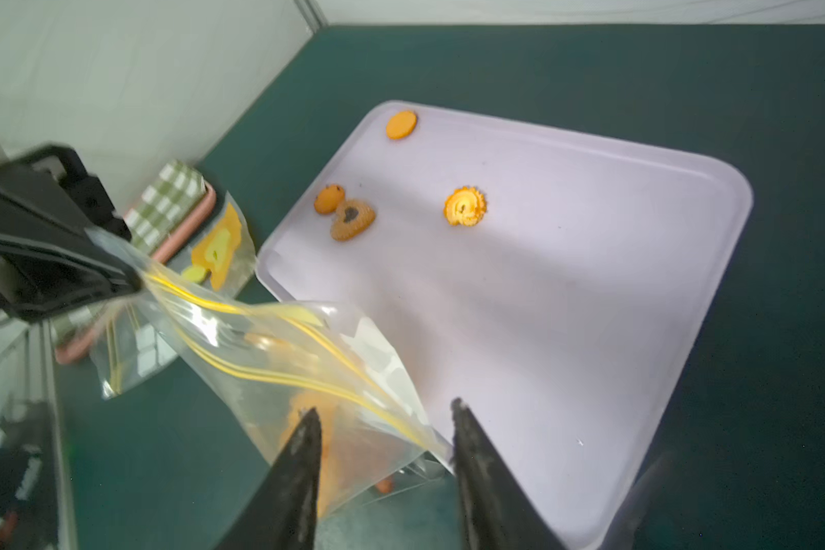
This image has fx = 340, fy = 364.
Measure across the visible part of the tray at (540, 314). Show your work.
Actual size ≈ 38.4 cm
Edge pixels: (297, 201), (681, 370)
Size in pixels = √((681 − 297)² + (370 − 201)²) = 420 px
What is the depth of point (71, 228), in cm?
15.7
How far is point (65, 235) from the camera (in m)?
0.153
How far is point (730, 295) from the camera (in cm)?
21.0
